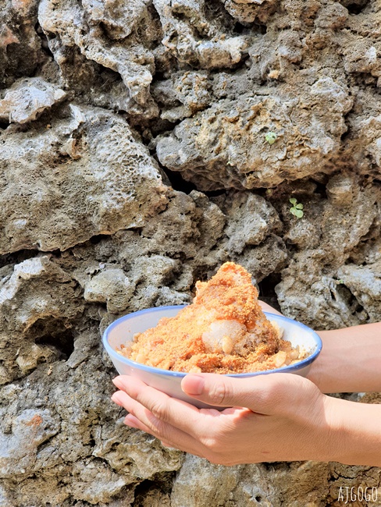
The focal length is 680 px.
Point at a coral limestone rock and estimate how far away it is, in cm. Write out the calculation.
Pixel: (246, 145)
Edge pixels: (160, 161), (343, 122)
Apparent size = √((343 - 160)² + (161 - 122)²) = 187 px
Actual size ≈ 16.7 cm
Distance = focal length × actual size / apparent size = 680 × 16.7 / 187 = 60.7 cm
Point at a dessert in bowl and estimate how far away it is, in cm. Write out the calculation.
Pixel: (209, 338)
Edge pixels: (105, 345), (312, 330)
Apparent size = √((312 - 105)² + (345 - 330)²) = 208 px
Actual size ≈ 15.4 cm
Distance = focal length × actual size / apparent size = 680 × 15.4 / 208 = 50.3 cm
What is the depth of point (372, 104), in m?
0.618
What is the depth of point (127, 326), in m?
0.559
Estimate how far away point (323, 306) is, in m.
0.639
